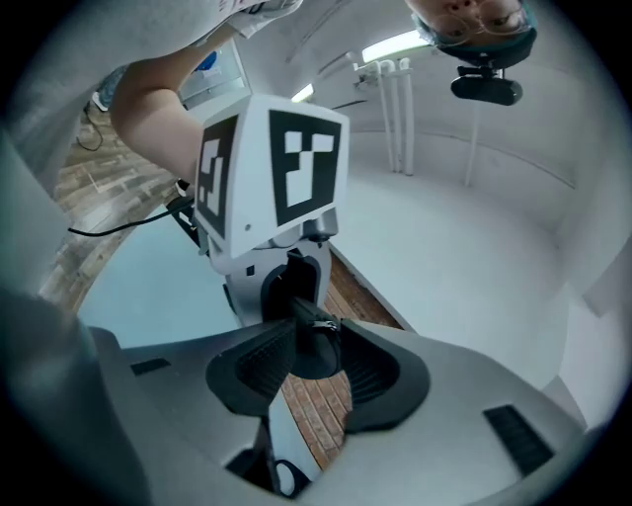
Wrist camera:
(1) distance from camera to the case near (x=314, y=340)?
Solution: It's about 12 centimetres away.
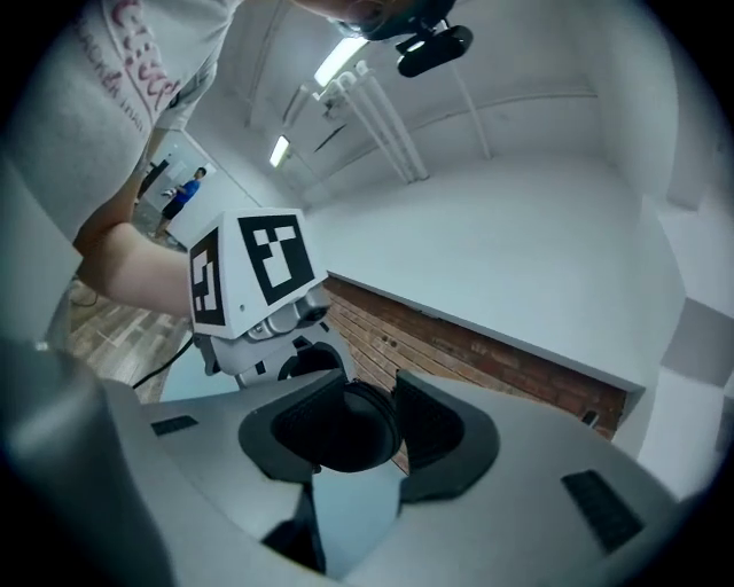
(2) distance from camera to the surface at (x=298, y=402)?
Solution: It's about 7 centimetres away.
